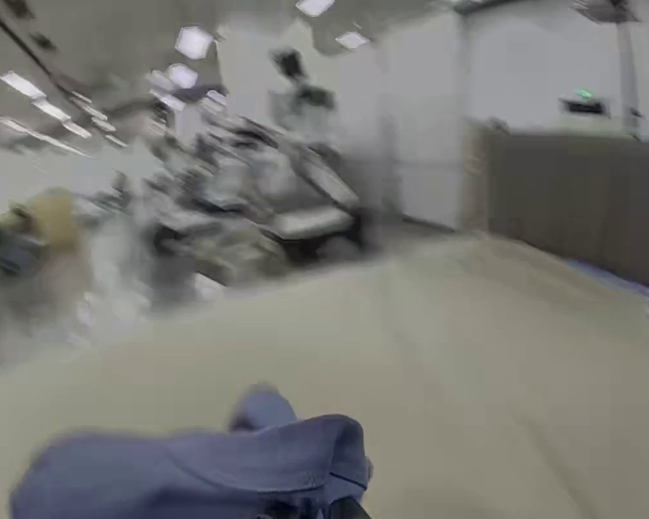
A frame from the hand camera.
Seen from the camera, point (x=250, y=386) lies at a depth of 40.2cm.
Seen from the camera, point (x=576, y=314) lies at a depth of 52.0cm.
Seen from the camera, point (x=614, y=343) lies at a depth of 43.7cm.
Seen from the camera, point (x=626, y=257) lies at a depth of 65.9cm.
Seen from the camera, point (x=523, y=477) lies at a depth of 25.5cm.
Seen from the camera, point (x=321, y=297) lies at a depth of 61.9cm.
